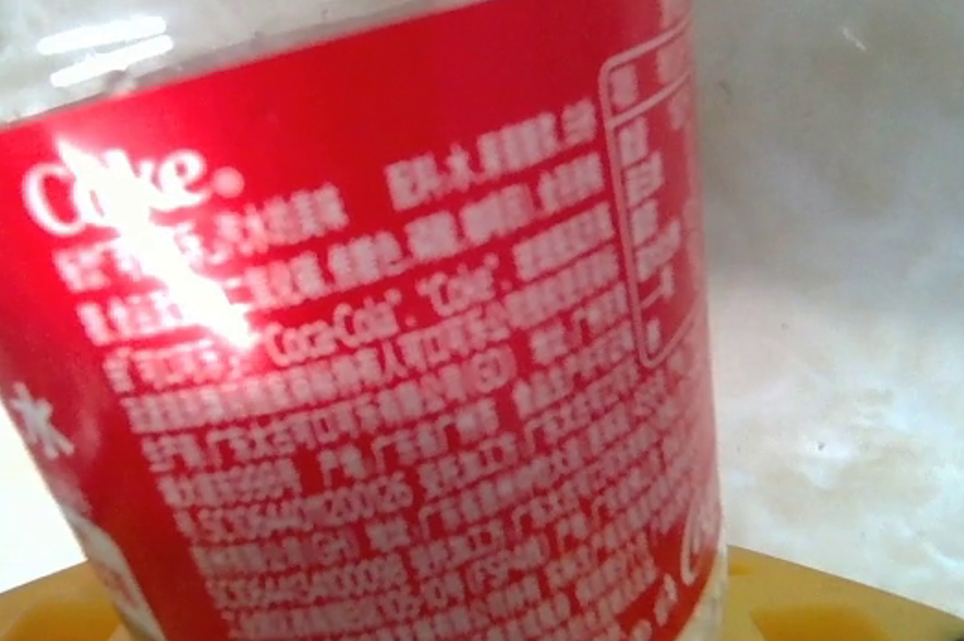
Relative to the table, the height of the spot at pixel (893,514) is 0mm.
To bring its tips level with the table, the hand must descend 70mm.
